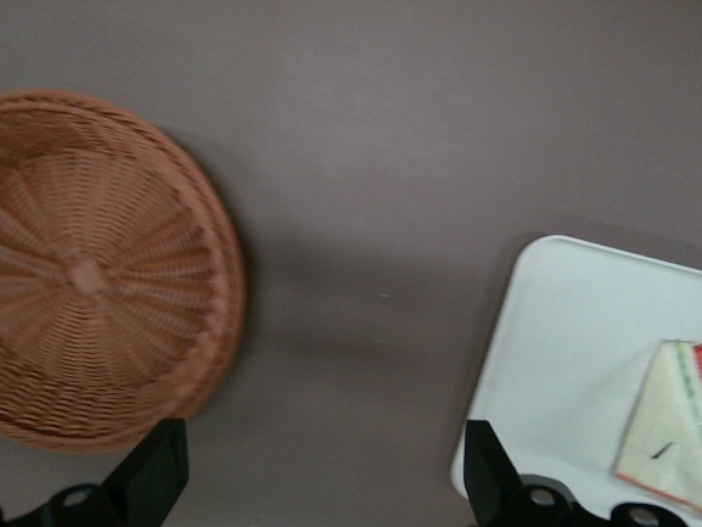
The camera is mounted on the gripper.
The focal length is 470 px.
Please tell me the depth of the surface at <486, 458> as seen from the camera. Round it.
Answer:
around 0.12 m
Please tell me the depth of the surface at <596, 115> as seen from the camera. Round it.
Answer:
around 0.39 m
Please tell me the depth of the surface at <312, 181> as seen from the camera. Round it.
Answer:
around 0.41 m
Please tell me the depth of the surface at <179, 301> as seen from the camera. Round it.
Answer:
around 0.42 m
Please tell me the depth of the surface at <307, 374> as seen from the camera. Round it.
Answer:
around 0.44 m
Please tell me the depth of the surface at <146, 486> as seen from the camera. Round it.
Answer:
around 0.12 m
